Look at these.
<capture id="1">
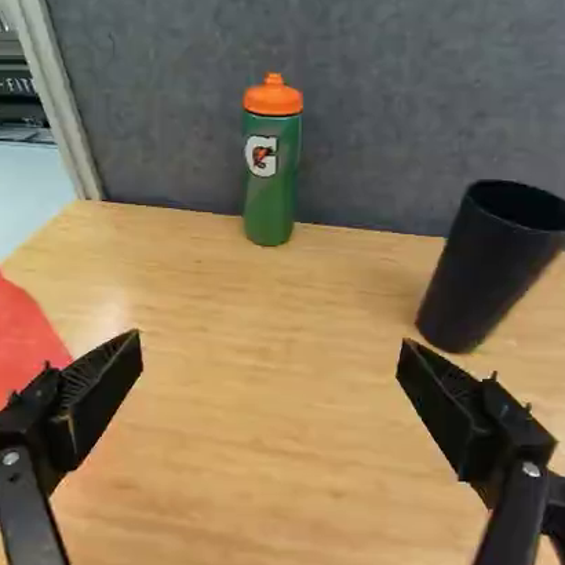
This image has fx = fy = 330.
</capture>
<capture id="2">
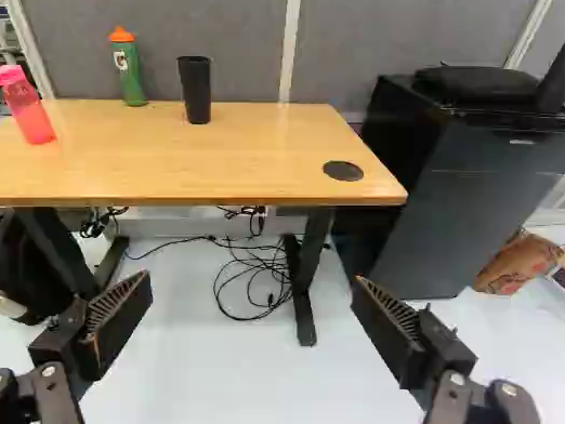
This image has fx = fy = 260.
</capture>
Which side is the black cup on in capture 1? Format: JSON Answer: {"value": "right"}
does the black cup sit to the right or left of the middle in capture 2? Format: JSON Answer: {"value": "left"}
